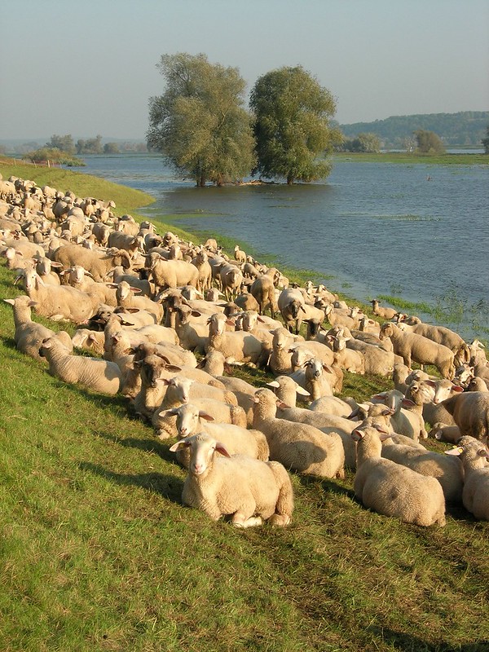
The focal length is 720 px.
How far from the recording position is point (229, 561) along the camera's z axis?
5984 millimetres

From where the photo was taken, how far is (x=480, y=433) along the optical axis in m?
10.4

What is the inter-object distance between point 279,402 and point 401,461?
5.65 feet

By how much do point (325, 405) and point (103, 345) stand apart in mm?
3845

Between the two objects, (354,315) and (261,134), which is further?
(261,134)

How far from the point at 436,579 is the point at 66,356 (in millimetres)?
5719

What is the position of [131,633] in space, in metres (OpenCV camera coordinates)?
(-0.75, 2.03, 4.78)

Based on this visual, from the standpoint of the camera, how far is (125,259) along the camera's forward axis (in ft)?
57.9

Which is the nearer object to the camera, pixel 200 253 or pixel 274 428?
pixel 274 428

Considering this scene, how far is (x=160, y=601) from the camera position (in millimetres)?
5203

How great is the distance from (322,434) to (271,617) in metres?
3.24

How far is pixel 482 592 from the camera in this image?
20.6 feet

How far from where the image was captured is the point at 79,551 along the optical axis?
542cm

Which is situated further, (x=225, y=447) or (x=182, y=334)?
(x=182, y=334)

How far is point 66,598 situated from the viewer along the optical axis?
4.86m

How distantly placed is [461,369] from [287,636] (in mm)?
9892

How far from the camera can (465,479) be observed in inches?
315

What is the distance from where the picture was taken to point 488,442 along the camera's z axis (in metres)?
10.3

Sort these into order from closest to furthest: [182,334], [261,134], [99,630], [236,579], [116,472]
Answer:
[99,630], [236,579], [116,472], [182,334], [261,134]

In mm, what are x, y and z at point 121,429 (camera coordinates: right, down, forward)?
(-1412, 1189, 8273)

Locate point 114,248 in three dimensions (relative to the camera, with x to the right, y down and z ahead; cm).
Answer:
(-333, -199, 1853)

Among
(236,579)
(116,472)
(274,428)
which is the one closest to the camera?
(236,579)

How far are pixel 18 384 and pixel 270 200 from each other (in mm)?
54430
